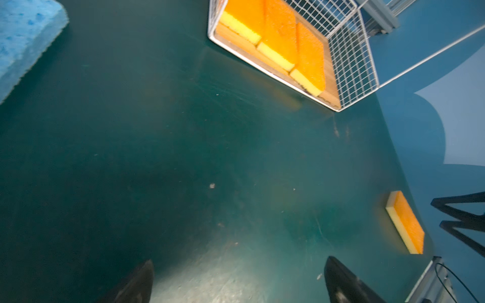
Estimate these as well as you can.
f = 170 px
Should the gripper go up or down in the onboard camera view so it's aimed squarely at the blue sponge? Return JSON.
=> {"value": "up"}
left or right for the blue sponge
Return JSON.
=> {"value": "left"}
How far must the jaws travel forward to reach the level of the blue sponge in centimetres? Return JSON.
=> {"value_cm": 9}
